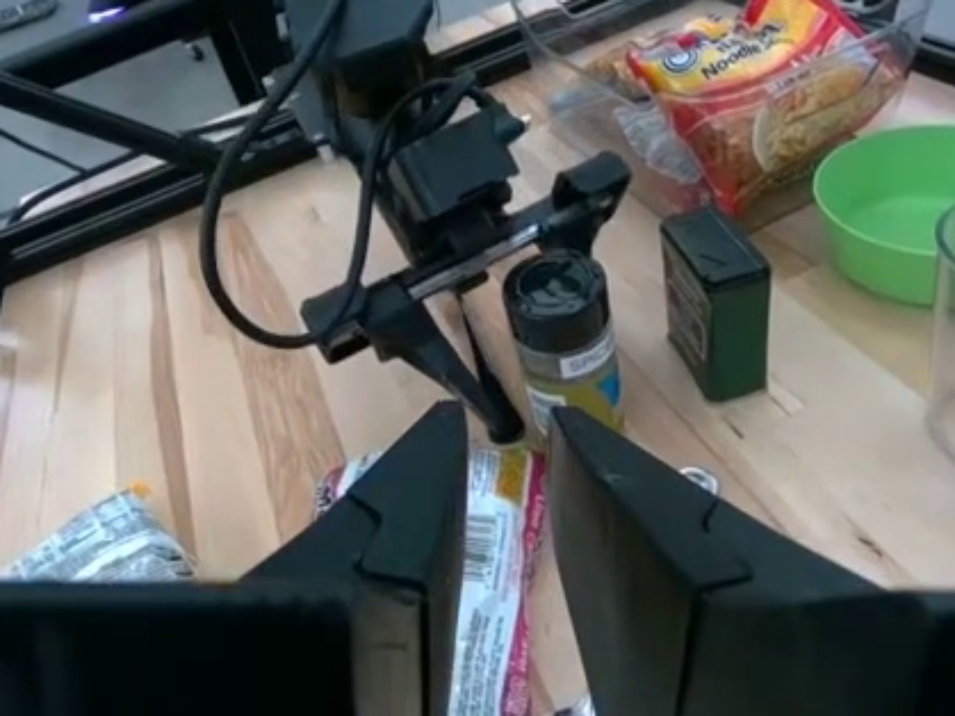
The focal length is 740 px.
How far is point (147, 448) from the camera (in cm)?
45.3
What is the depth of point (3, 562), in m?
0.412
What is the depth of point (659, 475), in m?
0.080
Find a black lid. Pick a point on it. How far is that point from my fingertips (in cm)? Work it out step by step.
Where the fingertips would meet: pixel (513, 435), depth ≈ 10.9 cm
Black lid: pixel (559, 313), depth ≈ 30.0 cm
Forward = object depth - fingertip depth = 30.0 - 10.9 = 19.1 cm
Right of the fingertips ≈ 3.7 cm
Down from the fingertips ≈ -1.7 cm
Straight-line distance = √(forward² + right² + down²) = √(19.1² + 3.7² + (-1.7)²) = 19.5 cm
